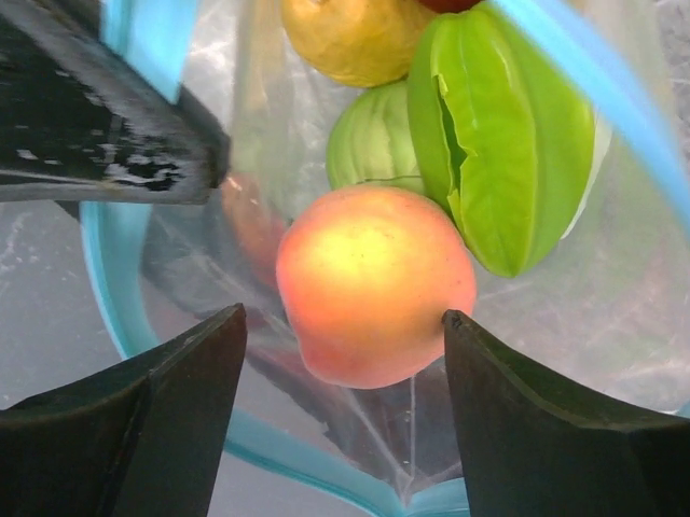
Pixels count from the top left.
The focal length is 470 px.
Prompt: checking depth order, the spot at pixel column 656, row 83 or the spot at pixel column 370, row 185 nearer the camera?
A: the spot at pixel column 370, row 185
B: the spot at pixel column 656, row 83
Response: A

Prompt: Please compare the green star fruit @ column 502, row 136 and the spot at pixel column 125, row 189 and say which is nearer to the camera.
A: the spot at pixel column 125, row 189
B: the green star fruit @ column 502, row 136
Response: A

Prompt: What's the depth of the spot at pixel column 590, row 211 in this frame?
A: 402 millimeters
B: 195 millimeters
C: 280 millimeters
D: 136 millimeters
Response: C

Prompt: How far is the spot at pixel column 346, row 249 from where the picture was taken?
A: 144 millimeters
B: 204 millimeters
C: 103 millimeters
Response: A

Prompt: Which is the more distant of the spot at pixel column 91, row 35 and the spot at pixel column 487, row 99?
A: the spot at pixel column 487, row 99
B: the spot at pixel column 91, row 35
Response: A

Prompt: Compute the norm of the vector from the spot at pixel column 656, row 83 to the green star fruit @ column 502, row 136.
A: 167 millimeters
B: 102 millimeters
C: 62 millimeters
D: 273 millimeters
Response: A

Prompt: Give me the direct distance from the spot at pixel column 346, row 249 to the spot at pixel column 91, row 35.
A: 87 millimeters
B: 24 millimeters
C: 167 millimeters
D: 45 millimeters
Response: A

